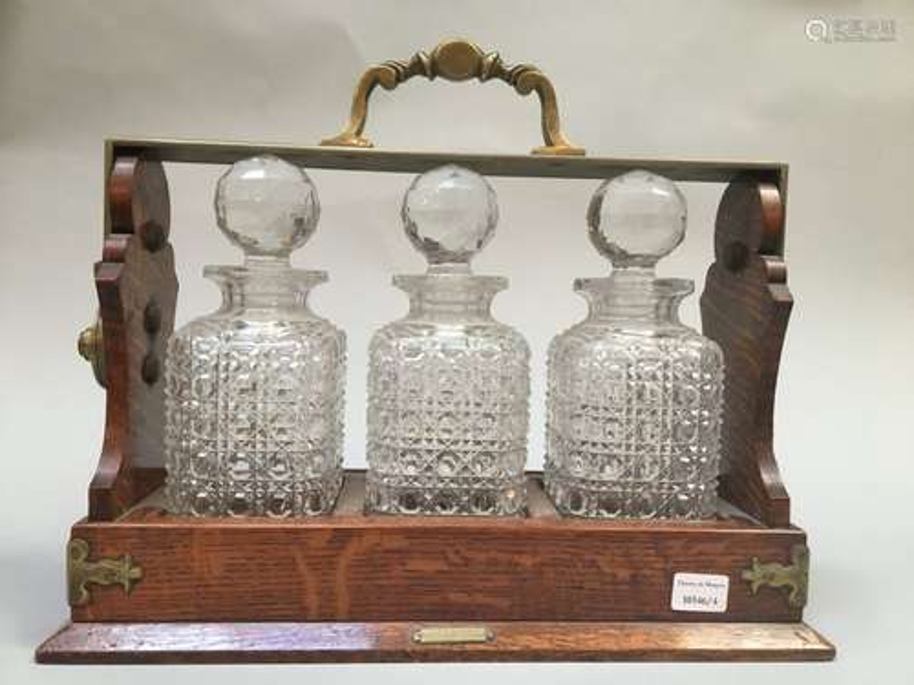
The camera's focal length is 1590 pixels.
The width of the tantalus decanter stand at [432, 556] is 31.9 cm.
Side to side, the width of the faceted glass stopper at [267, 207] is about 5.2 cm.
A grasp on the glass decanter at [256, 364] requires a jaw opening of about 8.6 cm.
The longest visible dimension of the wooden base plinth is 36.8 cm.
